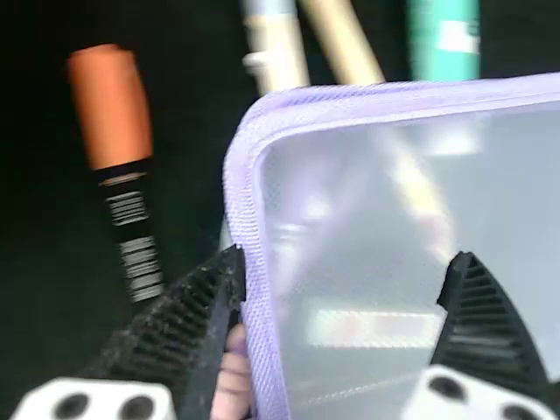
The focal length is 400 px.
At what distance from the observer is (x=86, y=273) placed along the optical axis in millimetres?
159

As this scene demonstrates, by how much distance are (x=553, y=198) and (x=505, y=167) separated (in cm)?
3.4

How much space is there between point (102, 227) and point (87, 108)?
0.151 ft

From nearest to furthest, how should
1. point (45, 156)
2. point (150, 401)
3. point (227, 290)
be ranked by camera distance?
point (150, 401) → point (227, 290) → point (45, 156)

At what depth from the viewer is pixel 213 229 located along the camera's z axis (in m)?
0.166

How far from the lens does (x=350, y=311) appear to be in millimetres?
171

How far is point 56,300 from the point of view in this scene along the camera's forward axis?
0.158 meters

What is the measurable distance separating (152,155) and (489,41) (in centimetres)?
15.5

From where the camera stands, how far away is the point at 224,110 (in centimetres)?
16.2

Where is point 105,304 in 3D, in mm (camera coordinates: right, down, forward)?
(-68, 40, 161)

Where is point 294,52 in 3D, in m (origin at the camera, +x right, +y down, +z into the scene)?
(0.008, -0.062, 0.161)

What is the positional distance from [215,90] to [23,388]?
0.143 m

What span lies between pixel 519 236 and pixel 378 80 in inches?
3.93

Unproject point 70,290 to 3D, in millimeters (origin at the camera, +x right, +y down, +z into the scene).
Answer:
(-81, 34, 159)

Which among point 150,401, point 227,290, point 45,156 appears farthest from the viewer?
point 45,156

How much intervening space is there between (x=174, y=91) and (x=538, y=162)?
0.529 feet

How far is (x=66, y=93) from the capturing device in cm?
15.2

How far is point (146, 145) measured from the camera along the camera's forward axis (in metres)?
0.157

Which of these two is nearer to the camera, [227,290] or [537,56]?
[227,290]

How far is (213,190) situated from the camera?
16.4 centimetres

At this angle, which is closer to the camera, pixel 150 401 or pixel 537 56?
pixel 150 401

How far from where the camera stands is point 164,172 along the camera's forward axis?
160 mm
